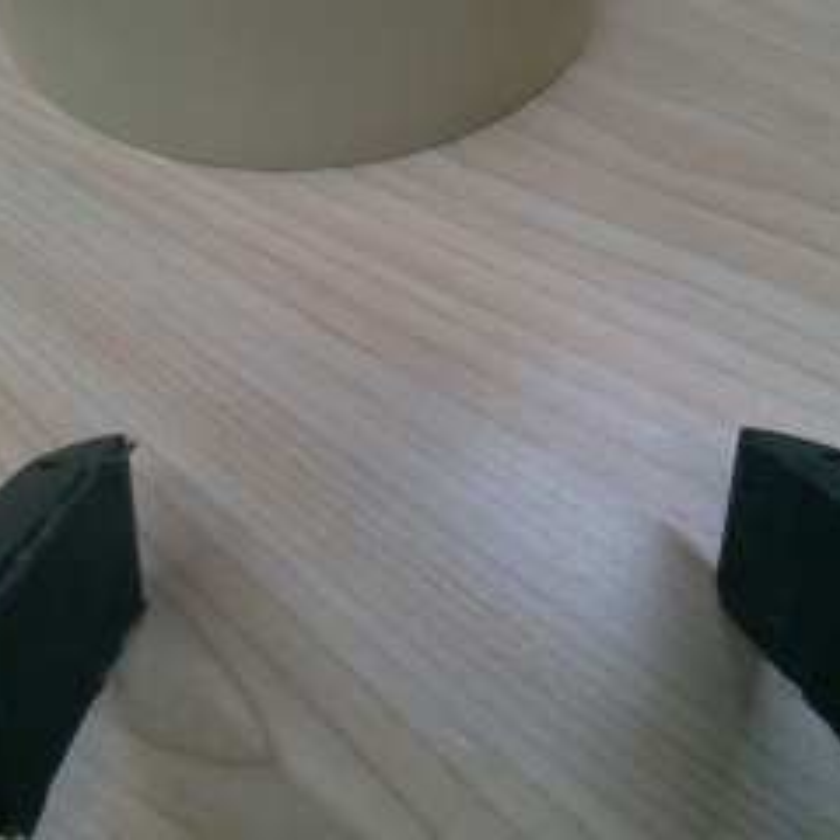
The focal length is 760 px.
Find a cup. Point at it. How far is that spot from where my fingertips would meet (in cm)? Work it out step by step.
Where the fingertips would meet: at (426, 464), depth ≈ 11.2 cm
Cup: at (229, 82), depth ≈ 12.4 cm
Ahead = object depth - fingertip depth = 12.4 - 11.2 = 1.2 cm
Right of the fingertips ≈ -3.1 cm
Down from the fingertips ≈ -6.2 cm
Total distance = √(ahead² + right² + down²) = √(1.2² + (-3.1)² + (-6.2)²) = 7.0 cm
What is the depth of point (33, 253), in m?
0.130
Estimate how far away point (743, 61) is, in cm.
15.4
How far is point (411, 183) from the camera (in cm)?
13.8
